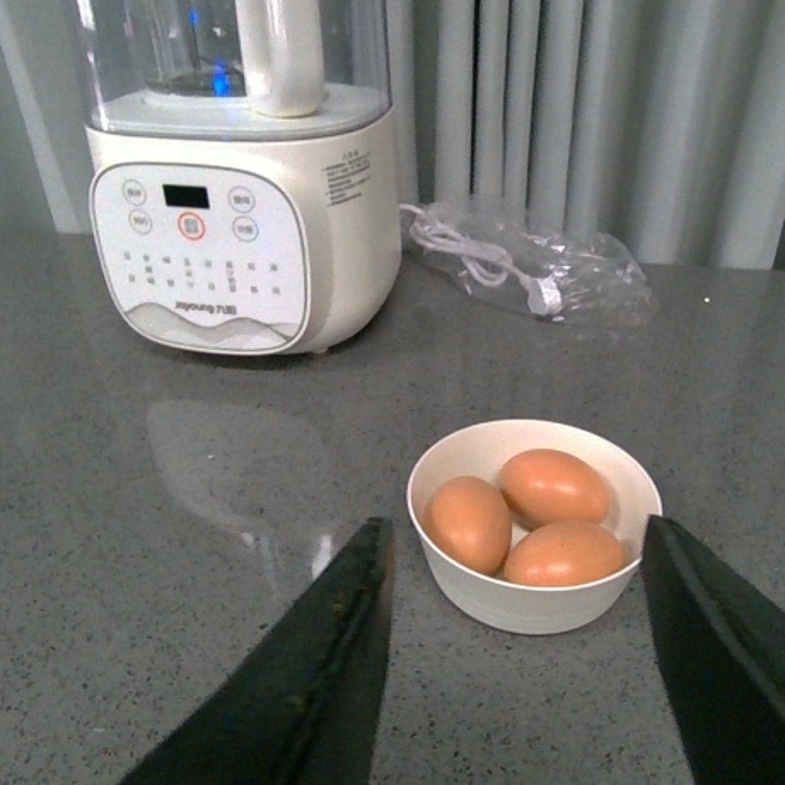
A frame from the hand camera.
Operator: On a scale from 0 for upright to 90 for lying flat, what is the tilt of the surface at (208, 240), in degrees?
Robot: 1
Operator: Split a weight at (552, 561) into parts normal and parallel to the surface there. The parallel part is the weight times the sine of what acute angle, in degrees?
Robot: 19
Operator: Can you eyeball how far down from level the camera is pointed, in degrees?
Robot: 32
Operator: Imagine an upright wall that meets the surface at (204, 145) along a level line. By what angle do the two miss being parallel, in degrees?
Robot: 32
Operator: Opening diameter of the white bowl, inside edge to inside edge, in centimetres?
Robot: 10.9
